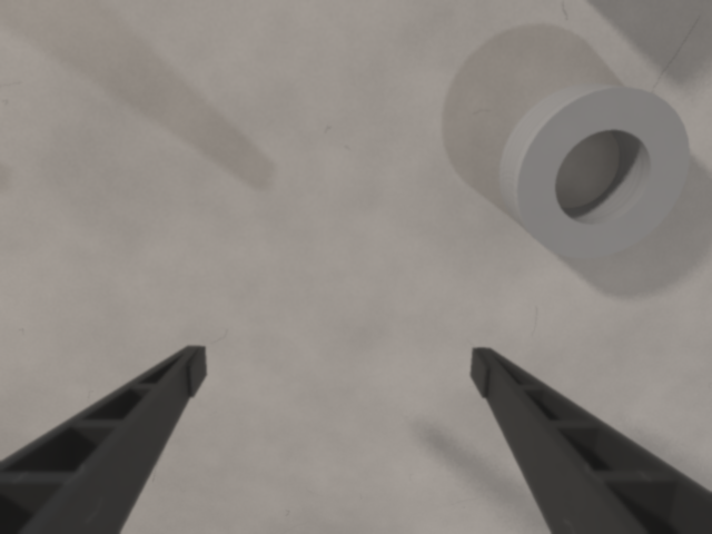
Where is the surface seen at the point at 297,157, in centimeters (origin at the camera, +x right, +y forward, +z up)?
(-2.1, 17.2, 3.9)

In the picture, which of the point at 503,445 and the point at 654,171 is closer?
the point at 654,171

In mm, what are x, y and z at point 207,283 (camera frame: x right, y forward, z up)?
(-58, 190, -6)

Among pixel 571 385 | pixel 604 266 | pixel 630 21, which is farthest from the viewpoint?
pixel 571 385

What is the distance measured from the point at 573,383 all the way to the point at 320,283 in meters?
0.125

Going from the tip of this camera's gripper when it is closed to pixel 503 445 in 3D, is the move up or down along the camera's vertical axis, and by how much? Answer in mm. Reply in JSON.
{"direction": "down", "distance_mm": 57}

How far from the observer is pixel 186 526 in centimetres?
24.5

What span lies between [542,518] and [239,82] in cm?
25.6

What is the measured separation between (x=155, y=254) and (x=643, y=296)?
199 millimetres

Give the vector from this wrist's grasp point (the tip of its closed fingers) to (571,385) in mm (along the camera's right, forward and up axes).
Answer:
(103, 73, -25)

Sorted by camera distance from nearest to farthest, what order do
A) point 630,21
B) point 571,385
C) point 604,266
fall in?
point 630,21 < point 604,266 < point 571,385

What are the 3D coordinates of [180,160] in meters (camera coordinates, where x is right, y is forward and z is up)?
(-0.062, 0.171, 0.037)

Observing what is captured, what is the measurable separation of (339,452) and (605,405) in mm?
127

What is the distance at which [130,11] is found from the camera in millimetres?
151

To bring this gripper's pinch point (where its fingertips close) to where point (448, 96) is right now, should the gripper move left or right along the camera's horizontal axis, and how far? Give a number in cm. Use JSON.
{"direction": "right", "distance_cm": 3.7}

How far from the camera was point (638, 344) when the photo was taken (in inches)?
8.39

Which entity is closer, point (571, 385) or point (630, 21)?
point (630, 21)

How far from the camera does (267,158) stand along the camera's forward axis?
0.564 feet

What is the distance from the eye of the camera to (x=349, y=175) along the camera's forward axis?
17.6 cm

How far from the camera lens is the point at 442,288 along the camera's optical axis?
0.646 ft

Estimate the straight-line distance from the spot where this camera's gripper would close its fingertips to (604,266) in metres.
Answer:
0.120

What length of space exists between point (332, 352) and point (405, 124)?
9.8 cm

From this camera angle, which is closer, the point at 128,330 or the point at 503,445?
the point at 128,330

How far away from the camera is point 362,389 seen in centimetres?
21.6

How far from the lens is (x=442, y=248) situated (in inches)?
7.46

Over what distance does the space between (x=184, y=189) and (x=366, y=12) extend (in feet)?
0.284

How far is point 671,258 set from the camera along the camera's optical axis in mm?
197
